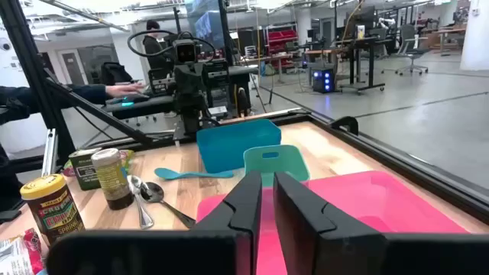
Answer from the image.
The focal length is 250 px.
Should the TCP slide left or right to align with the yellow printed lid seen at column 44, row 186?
Left
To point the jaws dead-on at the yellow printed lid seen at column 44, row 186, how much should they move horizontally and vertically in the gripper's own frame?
Left: 27.9 centimetres, down: 11.9 centimetres
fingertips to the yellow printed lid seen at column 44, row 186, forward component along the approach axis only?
19.2 centimetres
